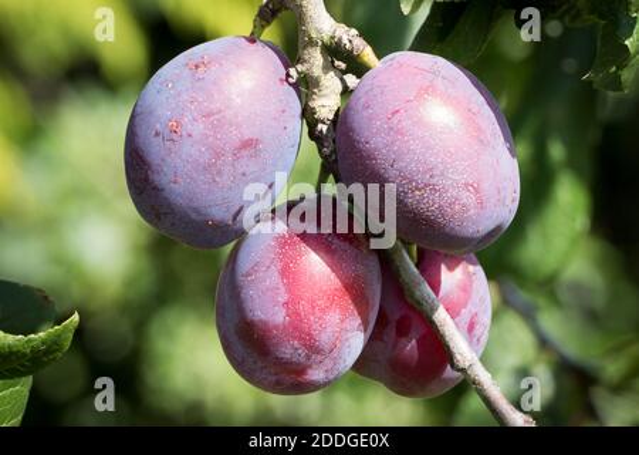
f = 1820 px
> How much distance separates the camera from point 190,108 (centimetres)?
Around 41.1 centimetres.
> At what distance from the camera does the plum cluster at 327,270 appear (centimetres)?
Around 42.3 centimetres.
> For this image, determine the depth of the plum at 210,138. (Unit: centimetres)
Around 41.0 centimetres.
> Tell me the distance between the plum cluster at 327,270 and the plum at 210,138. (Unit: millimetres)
Around 42 millimetres.
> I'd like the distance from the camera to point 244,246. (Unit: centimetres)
Around 42.7 centimetres.
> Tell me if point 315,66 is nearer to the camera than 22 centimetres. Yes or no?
No.
